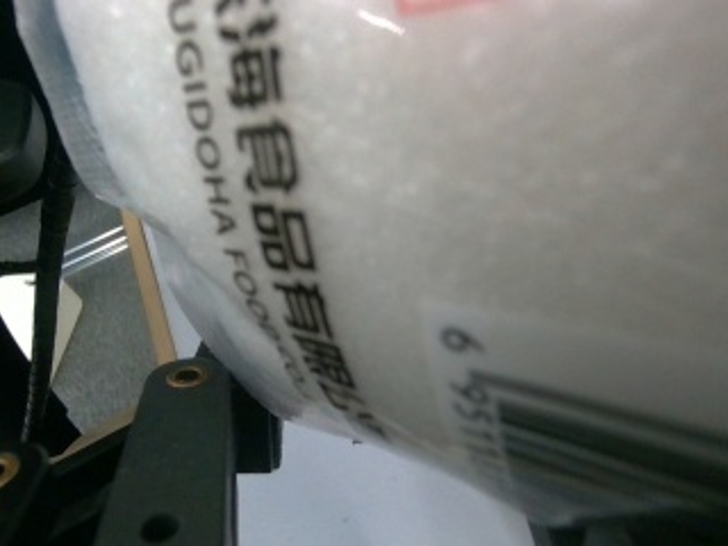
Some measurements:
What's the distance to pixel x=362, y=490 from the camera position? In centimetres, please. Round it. 15cm.
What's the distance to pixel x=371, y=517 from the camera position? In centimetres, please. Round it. 15cm.
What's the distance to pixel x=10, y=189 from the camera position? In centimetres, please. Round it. 19cm.
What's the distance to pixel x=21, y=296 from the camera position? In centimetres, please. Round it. 102cm.
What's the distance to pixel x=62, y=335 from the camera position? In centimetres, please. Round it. 101cm.
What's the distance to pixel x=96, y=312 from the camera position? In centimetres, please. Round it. 105cm.
